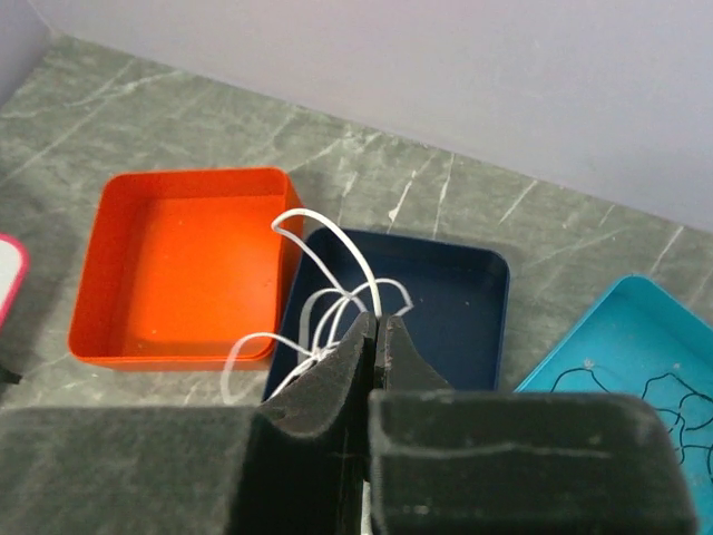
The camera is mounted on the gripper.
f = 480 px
> Could you tell me the width of the orange tray near (189, 264)?
19.2 centimetres
> How far is the dark blue tray near (452, 275) from where the picture was taken?
46.8 centimetres
> Estimate the camera's range to the teal tray near (643, 350).
43.4 centimetres
